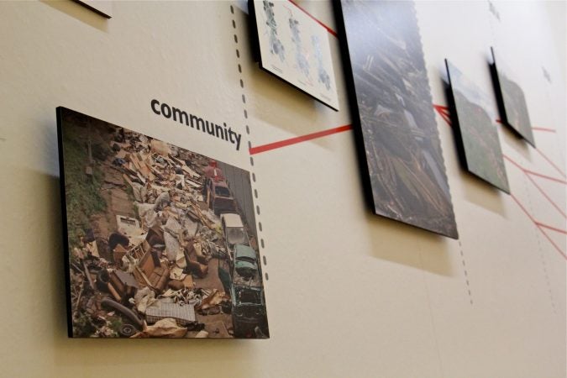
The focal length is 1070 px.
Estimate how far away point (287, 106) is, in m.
1.625
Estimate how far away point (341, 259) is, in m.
1.630
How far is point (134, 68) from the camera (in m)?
1.347
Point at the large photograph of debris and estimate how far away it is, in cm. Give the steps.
Location: (154, 238)
Edges: (57, 109), (235, 336)
Apparent size = √((235 - 57)² + (336 - 109)²) = 288 px
Actual size ≈ 34.0 cm
Distance = focal length × actual size / apparent size = 1070 × 34.0 / 288 = 126.3 cm
